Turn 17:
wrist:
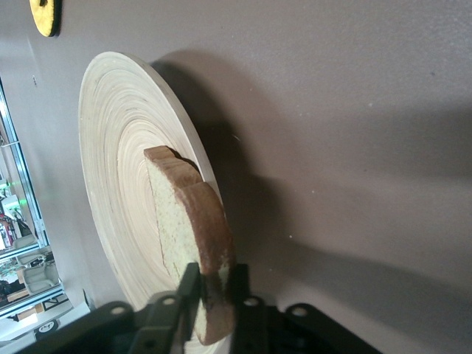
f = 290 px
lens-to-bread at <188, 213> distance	14.6 centimeters.
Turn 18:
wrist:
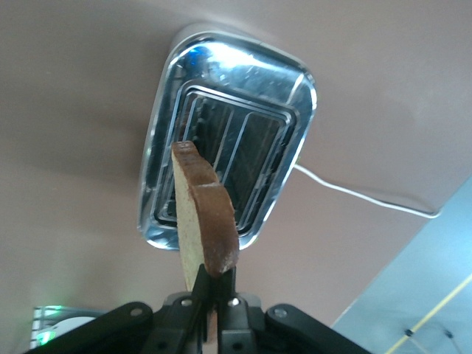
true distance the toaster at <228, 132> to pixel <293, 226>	37.4 centimeters.
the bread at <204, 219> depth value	14.6 centimeters.
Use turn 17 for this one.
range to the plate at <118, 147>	33.6 centimeters.
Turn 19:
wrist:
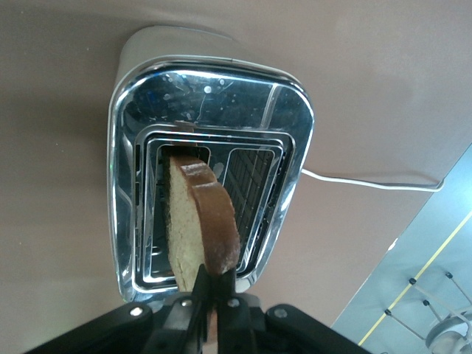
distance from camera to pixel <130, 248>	23.6 centimeters.
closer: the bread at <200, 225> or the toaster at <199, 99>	The bread.
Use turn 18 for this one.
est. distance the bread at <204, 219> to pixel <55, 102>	38.2 centimeters.
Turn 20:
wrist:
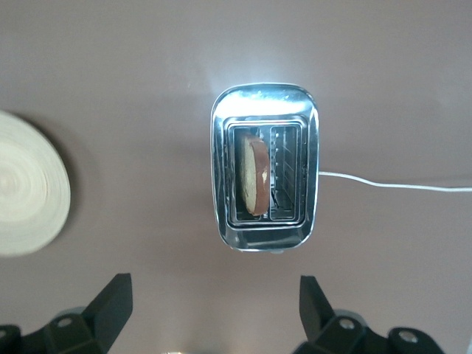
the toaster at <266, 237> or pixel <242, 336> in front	The toaster at <266, 237>.
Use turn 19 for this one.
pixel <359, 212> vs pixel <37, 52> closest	Pixel <37, 52>.
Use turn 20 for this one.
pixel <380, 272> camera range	65.4 centimeters.
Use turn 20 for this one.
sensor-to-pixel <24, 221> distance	60.1 centimeters.
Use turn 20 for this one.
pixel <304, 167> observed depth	41.7 centimeters.
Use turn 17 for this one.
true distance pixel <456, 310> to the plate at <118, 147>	33.1 centimeters.
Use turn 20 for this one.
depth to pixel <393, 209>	61.8 centimeters.
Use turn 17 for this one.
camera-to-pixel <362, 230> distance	15.2 centimeters.
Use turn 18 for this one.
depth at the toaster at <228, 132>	28.5 centimeters.
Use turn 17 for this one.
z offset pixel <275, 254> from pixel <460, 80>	9.9 centimeters.
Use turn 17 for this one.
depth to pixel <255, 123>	19.1 centimeters.
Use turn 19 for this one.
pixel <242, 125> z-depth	20.1 centimeters.
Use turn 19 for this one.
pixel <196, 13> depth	31.6 centimeters.
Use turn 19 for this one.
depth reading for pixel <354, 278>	74.6 centimeters.
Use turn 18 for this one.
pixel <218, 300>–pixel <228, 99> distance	18.7 centimeters.
